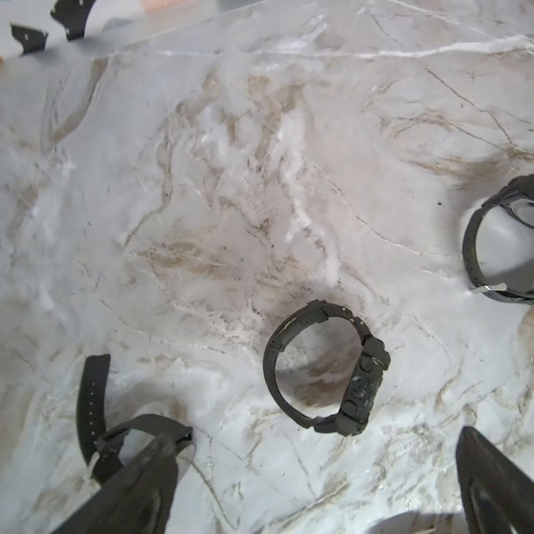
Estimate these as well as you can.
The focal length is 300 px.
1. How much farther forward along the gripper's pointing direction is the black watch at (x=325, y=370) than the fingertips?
100 mm
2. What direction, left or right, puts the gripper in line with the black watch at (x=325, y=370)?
right
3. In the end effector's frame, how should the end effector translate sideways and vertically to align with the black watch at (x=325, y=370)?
12 mm right; 63 mm down
